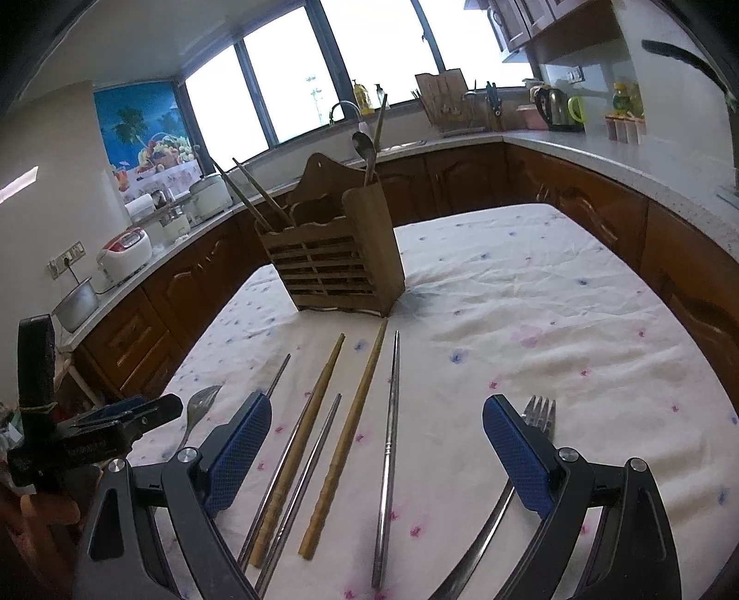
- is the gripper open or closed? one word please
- open
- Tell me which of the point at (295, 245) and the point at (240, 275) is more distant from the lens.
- the point at (240, 275)
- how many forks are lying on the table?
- there's one fork on the table.
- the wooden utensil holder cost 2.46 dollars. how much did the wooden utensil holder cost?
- 2.46 dollars
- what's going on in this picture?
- a gripper is held over a cloth-covered table in a kitchen, with chopsticks, a fork and a spoon laid out in front of a wooden utensil holder.
